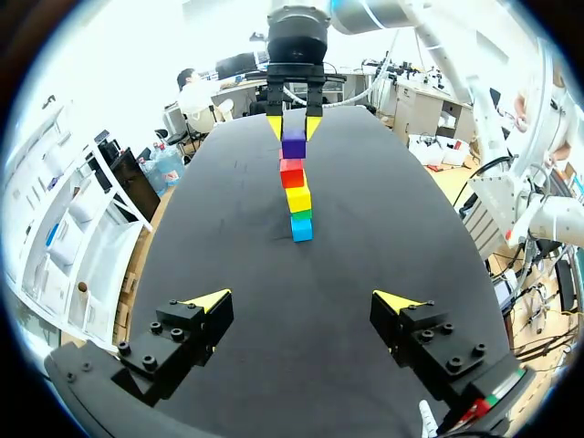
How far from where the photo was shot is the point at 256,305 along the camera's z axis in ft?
0.821

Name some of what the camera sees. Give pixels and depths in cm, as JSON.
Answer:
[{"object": "purple cube", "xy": [294, 144], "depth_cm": 23.1}, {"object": "red cube", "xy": [292, 172], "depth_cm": 24.4}]

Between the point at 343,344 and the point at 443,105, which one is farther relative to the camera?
the point at 443,105

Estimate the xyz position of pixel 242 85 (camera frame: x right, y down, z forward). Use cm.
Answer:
(-70.8, -167.3, 180.8)

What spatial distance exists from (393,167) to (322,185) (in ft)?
0.651

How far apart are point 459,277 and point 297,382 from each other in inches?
11.74

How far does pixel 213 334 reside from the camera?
7.6cm

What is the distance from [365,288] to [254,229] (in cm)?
21.2

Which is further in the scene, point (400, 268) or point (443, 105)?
point (443, 105)

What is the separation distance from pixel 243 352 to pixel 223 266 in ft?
0.469

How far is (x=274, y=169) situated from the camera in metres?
0.451

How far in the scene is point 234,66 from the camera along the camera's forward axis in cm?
186.2

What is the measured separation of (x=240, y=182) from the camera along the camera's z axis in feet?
1.419

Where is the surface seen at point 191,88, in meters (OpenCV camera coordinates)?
(-1.163, -1.429, 1.416)

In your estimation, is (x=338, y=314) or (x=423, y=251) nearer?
(x=338, y=314)

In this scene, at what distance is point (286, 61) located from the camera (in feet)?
0.615

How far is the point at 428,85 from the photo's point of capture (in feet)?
5.470

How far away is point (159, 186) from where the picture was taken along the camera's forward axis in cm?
164.5
